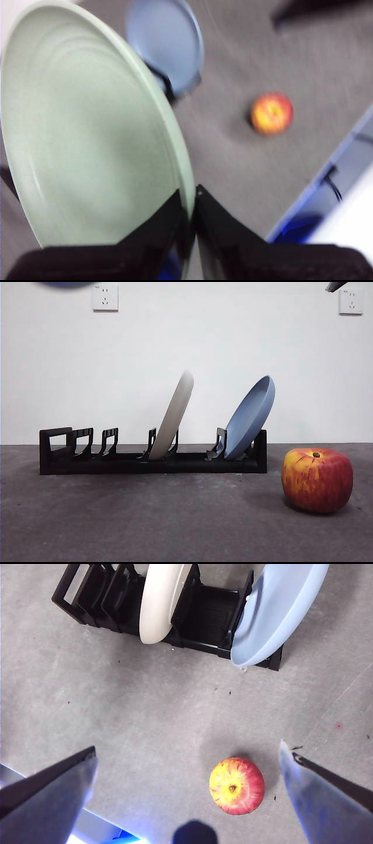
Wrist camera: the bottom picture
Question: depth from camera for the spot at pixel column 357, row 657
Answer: About 15.0 inches

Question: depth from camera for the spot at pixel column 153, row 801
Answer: About 3.2 inches

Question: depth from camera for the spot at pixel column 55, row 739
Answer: About 19.0 inches

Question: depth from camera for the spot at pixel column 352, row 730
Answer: About 14.2 inches

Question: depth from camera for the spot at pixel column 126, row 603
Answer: About 19.4 inches

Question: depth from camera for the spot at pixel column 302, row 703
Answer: About 15.2 inches

